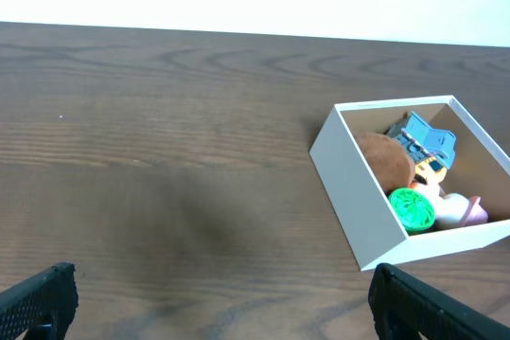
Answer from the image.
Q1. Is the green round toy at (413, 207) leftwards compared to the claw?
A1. No.

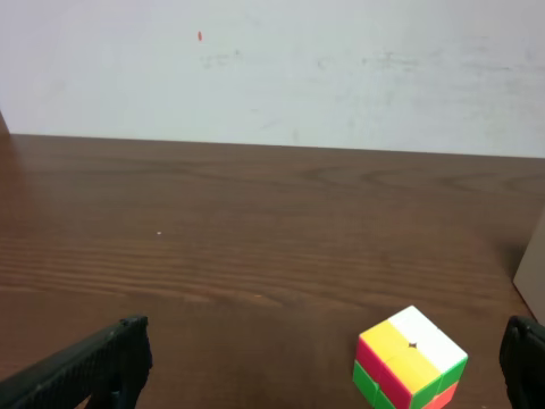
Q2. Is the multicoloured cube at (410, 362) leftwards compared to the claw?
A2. No.

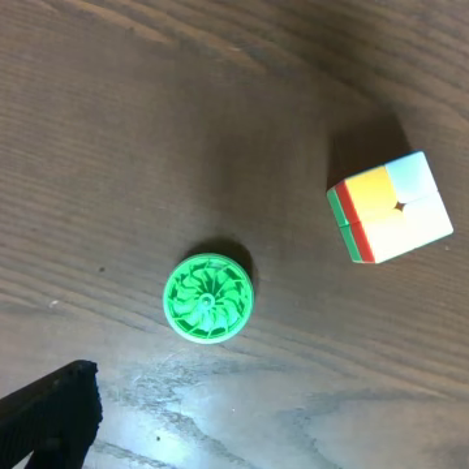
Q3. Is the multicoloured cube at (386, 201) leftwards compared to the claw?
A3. No.

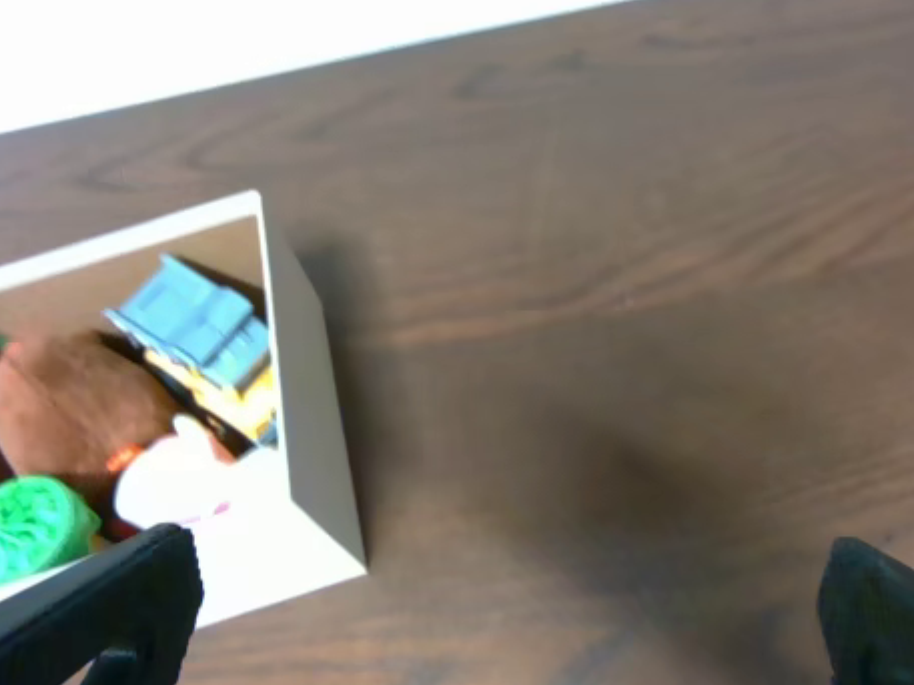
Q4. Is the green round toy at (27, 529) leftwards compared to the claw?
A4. Yes.

